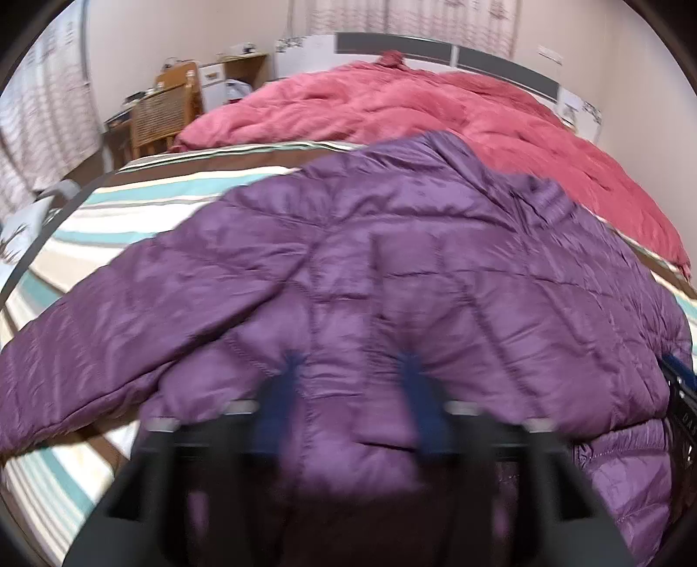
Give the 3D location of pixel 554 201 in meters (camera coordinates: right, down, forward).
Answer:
(0.177, -0.077, 0.167)

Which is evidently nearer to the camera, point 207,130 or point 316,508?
point 316,508

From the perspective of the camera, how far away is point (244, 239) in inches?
6.26

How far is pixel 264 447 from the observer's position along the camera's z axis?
6.4 cm

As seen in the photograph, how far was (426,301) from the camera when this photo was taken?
0.135 meters

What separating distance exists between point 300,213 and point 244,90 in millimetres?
2327

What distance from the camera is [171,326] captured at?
113 millimetres

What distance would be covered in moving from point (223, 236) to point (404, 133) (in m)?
0.350

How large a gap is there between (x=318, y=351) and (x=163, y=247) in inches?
5.84

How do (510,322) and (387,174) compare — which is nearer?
(510,322)

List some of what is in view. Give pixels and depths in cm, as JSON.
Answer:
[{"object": "striped bed sheet", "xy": [131, 210], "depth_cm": 22.3}, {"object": "wicker chair", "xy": [161, 114], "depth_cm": 83.2}]

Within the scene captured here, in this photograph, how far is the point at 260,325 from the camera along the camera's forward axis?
125mm

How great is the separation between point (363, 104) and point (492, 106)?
360 mm

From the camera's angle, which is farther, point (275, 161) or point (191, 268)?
point (275, 161)

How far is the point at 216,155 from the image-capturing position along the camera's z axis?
0.303 m

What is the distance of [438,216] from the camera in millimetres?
175

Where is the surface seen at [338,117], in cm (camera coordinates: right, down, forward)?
(-1.5, -30.1, 38.9)

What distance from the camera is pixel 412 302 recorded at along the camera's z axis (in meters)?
0.135
